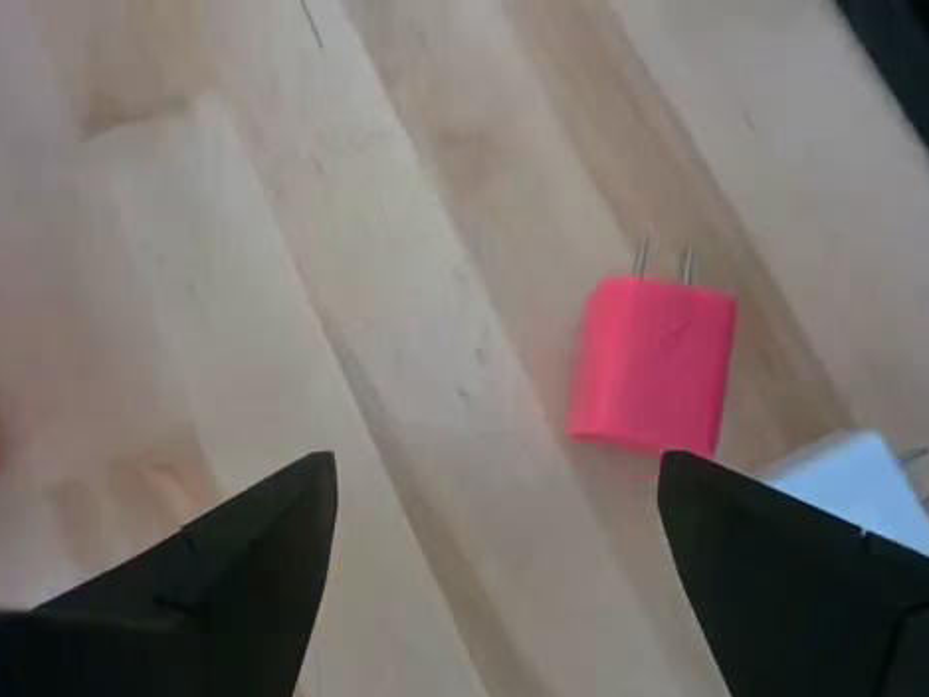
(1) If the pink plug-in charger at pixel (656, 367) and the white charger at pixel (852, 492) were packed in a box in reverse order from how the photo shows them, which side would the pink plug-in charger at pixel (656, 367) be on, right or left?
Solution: right
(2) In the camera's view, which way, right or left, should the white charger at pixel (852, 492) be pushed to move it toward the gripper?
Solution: left
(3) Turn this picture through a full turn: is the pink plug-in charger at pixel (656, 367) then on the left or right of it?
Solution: right
